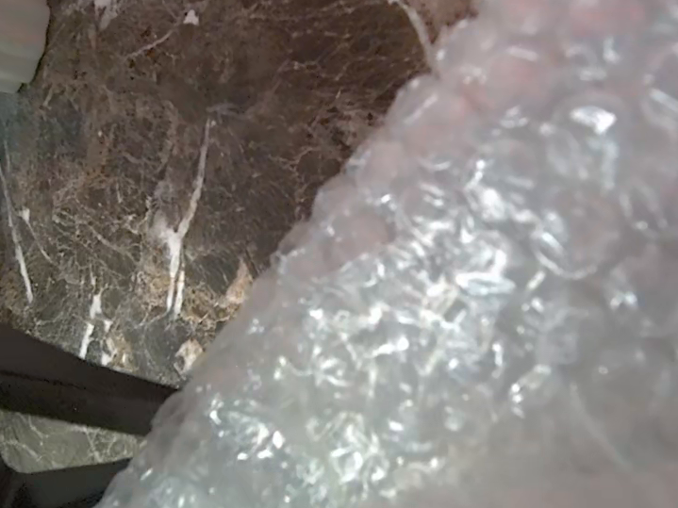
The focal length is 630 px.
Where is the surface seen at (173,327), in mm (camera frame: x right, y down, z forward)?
(-62, 26, 240)

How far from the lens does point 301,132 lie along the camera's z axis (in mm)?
207

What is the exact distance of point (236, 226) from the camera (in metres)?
0.22

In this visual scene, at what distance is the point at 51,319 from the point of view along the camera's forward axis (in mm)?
293

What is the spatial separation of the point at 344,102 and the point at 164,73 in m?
0.09

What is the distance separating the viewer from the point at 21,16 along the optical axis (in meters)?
0.30

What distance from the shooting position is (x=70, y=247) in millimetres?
288

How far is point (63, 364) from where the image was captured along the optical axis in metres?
0.13

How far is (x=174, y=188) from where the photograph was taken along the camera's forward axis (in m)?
0.24

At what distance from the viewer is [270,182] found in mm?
215

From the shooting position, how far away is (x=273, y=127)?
21.5 centimetres

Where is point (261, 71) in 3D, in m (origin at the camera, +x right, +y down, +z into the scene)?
(-0.027, -0.059, 0.221)

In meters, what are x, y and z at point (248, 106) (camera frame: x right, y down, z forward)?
(-0.032, -0.048, 0.224)
